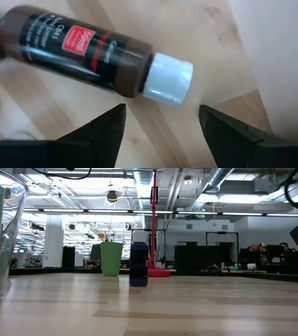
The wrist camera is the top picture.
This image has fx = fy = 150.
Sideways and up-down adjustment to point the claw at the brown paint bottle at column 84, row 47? 4.5 centimeters left and 4.7 centimeters up.
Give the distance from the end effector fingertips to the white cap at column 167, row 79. 3.4 centimeters.
